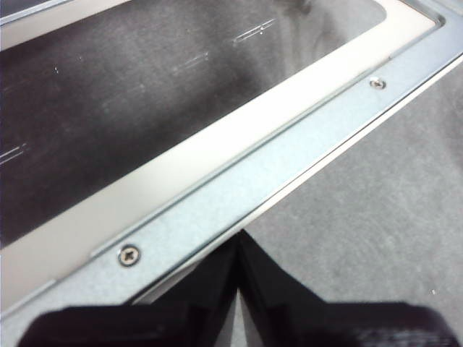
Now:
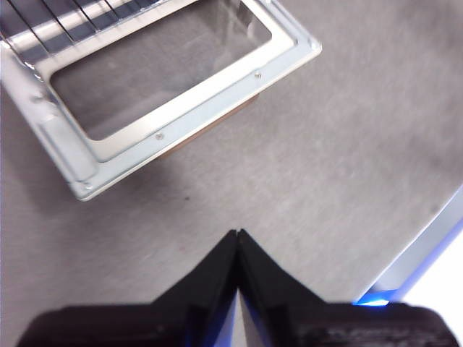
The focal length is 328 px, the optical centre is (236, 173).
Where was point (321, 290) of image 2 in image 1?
out of view
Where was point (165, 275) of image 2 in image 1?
out of view
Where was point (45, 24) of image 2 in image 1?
out of view
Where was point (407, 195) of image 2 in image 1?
out of view
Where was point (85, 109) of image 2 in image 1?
[31, 182]
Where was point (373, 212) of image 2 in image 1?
out of view
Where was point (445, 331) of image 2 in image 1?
on the gripper
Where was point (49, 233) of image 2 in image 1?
out of view
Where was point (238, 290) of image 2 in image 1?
on the gripper
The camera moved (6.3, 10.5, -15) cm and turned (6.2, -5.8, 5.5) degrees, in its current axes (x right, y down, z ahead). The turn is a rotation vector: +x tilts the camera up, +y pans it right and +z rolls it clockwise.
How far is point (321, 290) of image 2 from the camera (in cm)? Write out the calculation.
Same point in image 1: out of view, so can't triangulate
Depth by eye ≈ 32.3 cm
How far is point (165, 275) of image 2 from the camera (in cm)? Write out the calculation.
Same point in image 1: out of view, so can't triangulate
Depth by eye ≈ 30.6 cm
